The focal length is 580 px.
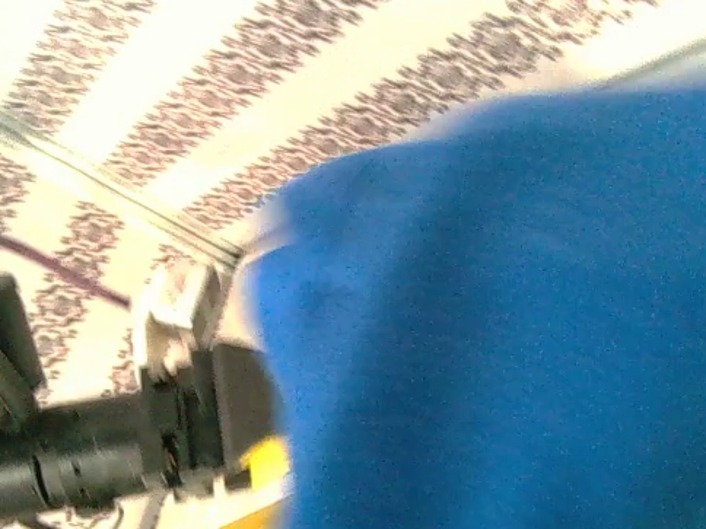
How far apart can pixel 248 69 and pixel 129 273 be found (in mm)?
395

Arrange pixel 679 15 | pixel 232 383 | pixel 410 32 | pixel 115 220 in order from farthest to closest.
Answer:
pixel 115 220, pixel 410 32, pixel 679 15, pixel 232 383

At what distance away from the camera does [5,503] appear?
26.0cm

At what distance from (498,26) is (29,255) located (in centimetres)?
64.1

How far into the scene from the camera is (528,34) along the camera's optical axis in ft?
1.64

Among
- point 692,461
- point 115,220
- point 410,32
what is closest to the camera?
point 692,461

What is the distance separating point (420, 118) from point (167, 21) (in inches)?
10.65

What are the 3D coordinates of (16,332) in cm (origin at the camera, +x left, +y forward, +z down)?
(16.0, 26.4, 3.2)

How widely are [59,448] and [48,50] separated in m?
0.53

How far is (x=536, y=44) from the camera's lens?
508 millimetres

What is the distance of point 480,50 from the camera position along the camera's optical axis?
0.53 m

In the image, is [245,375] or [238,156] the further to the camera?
[238,156]

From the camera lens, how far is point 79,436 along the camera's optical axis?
10.54 inches

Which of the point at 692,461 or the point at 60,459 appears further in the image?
the point at 60,459

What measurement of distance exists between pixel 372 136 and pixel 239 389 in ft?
1.46

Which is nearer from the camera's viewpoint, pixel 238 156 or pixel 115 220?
pixel 238 156

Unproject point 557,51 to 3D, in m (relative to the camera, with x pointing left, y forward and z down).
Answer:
(-0.176, 0.510, -0.183)

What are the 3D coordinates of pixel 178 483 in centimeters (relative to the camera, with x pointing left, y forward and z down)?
(8.0, 25.4, 10.0)

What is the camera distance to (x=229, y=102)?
0.65 meters

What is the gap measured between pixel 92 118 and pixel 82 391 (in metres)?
0.36

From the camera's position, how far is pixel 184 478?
25.3 centimetres

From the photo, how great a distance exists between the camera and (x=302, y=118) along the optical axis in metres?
0.65

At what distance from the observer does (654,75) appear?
0.48 meters
